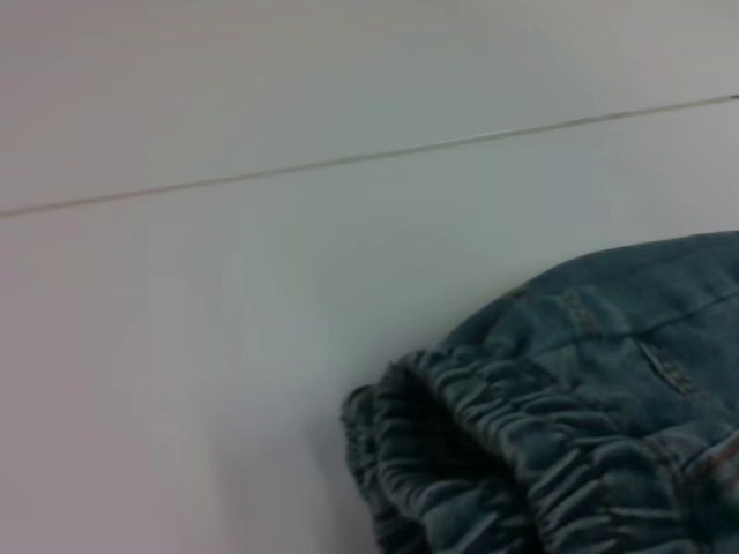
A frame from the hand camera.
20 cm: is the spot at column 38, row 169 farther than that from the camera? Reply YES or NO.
YES

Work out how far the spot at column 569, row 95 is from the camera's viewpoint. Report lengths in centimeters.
That's 44.5 cm.

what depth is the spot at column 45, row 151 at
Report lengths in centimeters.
Maybe 33.1 cm.

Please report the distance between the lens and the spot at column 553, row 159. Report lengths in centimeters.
Maybe 38.8 cm.

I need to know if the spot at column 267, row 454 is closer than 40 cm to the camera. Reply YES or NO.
YES

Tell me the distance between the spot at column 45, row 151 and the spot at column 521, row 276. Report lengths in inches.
About 8.9 in apart.

